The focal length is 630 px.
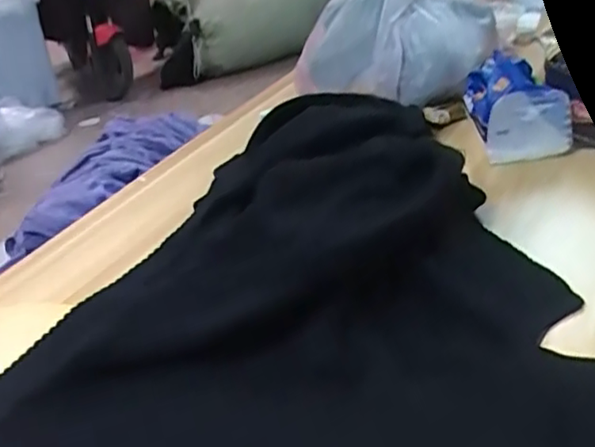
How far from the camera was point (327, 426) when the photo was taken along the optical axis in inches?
16.20

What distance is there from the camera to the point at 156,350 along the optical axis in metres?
0.472

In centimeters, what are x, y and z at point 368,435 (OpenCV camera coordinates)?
(4.5, 13.5, 40.3)

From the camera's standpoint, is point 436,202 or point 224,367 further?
point 436,202

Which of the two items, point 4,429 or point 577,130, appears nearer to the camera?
point 4,429

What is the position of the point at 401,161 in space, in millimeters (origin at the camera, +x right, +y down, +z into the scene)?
(90, -54, 545)

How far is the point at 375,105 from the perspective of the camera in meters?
0.686

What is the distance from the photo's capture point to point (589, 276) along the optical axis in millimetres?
509

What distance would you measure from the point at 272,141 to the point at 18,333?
0.939 ft

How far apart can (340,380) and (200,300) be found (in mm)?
130

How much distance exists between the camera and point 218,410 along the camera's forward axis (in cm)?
42.6

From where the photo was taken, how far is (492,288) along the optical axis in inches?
19.38

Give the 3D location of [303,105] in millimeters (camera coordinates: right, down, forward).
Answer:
(6, -128, 686)

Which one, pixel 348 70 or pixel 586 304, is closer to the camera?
pixel 586 304

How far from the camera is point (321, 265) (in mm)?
491

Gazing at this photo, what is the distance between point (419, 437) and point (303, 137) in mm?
313

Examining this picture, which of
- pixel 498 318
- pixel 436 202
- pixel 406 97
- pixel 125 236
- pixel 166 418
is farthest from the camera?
pixel 406 97

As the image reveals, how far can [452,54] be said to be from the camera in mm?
799

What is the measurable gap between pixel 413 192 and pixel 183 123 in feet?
3.761

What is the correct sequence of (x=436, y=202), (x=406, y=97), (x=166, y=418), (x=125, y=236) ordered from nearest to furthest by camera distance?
1. (x=166, y=418)
2. (x=436, y=202)
3. (x=125, y=236)
4. (x=406, y=97)

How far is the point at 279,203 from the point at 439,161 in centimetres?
14.8

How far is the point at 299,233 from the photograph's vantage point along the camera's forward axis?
0.506 metres

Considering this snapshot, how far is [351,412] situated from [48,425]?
0.206m
